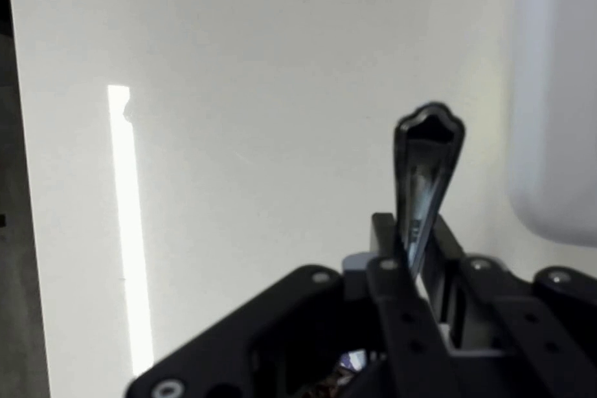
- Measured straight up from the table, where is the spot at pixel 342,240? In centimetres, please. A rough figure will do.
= 0
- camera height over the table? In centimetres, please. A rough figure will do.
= 28
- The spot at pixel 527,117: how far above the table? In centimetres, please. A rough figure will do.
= 12
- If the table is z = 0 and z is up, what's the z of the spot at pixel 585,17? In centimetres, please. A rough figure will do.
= 12
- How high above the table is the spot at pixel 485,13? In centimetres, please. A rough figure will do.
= 0
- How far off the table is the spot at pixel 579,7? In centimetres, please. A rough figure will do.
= 12
